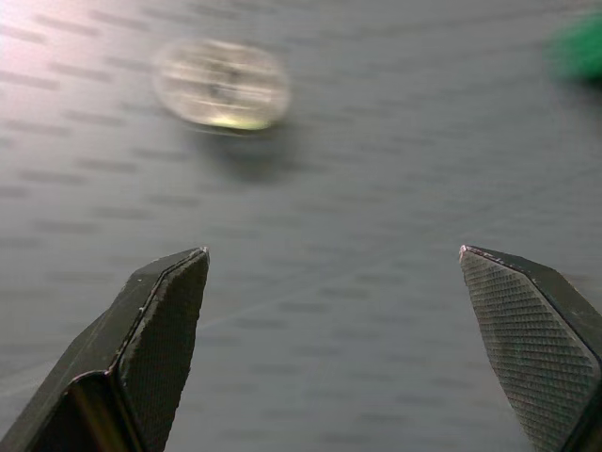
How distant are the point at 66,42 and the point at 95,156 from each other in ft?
0.24

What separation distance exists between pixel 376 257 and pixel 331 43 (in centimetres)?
16.1

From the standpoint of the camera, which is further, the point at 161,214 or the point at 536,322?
the point at 161,214

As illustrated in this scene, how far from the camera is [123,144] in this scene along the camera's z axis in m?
0.23

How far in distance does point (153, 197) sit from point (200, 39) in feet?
0.37

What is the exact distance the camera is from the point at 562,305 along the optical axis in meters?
0.07

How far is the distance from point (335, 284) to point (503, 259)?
0.543 feet

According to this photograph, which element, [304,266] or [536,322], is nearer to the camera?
[536,322]

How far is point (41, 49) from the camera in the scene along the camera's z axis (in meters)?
0.22

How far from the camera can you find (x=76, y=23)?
227 millimetres

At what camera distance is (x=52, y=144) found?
216 millimetres

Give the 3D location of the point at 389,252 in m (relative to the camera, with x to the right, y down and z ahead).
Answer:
(0.063, 0.016, 0.259)

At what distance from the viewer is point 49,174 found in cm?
21.3

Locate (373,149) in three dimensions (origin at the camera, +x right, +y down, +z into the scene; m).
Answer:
(0.054, -0.058, 0.270)

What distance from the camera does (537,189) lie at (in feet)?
1.02

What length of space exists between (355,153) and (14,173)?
0.21 meters

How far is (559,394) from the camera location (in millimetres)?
65

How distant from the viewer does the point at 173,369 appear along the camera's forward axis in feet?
0.25

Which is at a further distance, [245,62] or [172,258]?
[245,62]

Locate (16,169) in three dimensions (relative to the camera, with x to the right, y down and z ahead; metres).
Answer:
(-0.161, -0.035, 0.209)

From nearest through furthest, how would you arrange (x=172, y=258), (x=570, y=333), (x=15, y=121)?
(x=570, y=333)
(x=172, y=258)
(x=15, y=121)

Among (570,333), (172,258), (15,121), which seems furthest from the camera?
(15,121)
